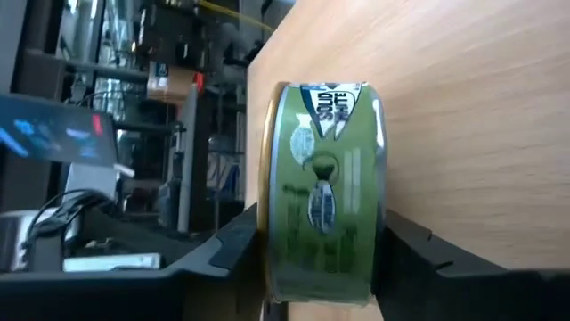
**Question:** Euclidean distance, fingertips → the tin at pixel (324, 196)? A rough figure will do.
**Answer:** Around 3 cm.

